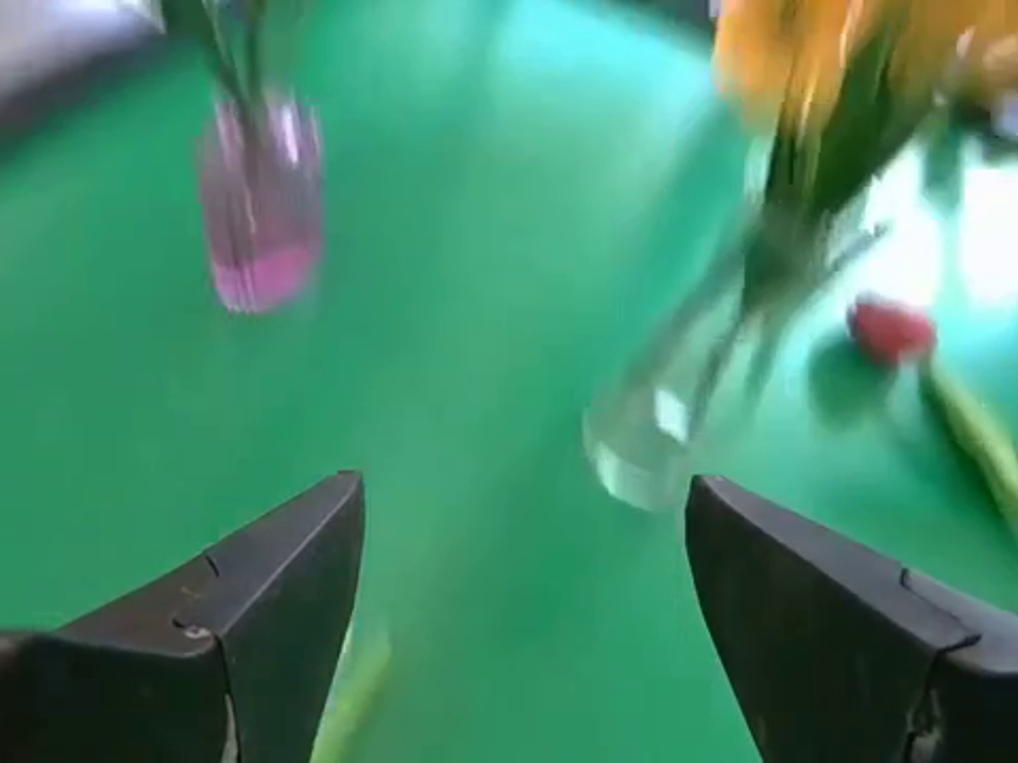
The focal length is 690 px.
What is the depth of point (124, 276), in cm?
33.3
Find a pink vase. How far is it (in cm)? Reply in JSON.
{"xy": [257, 168], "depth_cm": 29.7}
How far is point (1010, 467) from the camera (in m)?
0.319
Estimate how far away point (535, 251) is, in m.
0.389
